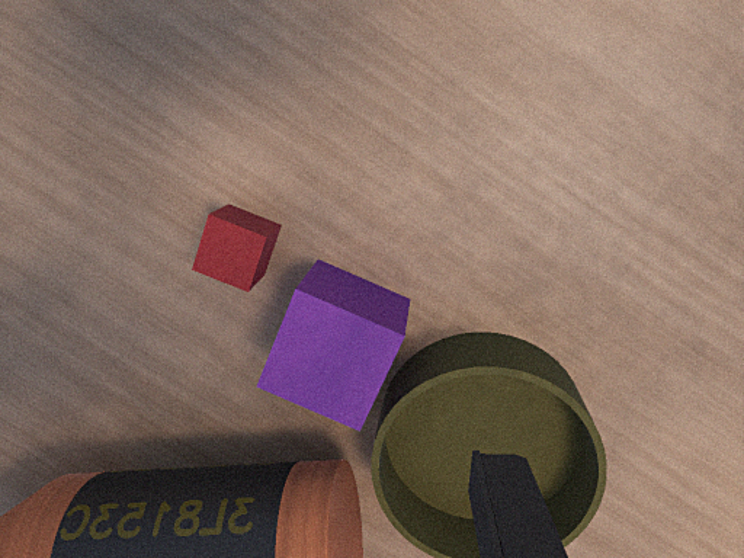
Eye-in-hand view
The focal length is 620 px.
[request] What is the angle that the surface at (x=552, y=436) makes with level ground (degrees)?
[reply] 0 deg
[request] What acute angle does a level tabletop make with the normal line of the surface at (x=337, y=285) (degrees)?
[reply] 0 deg
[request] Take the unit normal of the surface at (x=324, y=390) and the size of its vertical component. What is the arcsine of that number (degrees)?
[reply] 90 deg
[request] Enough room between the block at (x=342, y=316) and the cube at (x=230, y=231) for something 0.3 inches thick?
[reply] yes
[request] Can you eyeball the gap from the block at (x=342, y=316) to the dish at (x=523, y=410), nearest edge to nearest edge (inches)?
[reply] 0.2 inches
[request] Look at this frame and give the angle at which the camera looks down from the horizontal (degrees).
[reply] 73 deg
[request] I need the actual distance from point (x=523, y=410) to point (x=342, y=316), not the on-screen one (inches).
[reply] 2.9 inches
